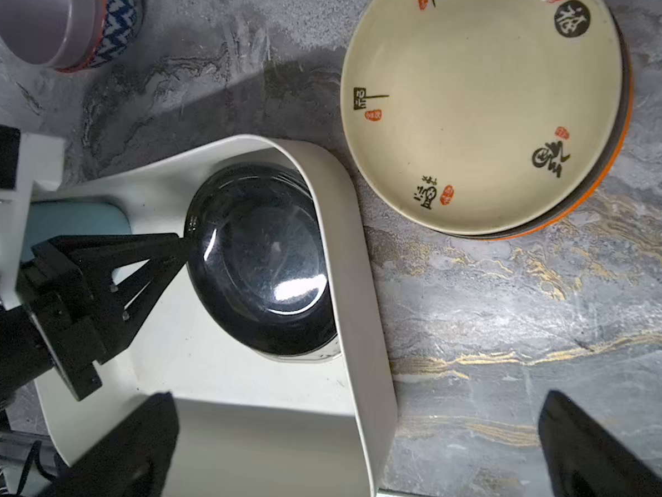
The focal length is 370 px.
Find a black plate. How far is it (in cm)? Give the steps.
Pixel: (264, 269)
Edges: (242, 164), (270, 355)
Size in the image = sqrt((270 - 242)**2 + (355 - 164)**2) = 193 px
True size ~ 14.2 cm
Depth = focal length * true size / size in the image = 370 * 14.2 / 193 = 27.2 cm
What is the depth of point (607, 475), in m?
0.072
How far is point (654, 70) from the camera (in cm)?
20.1
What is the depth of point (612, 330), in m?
0.227
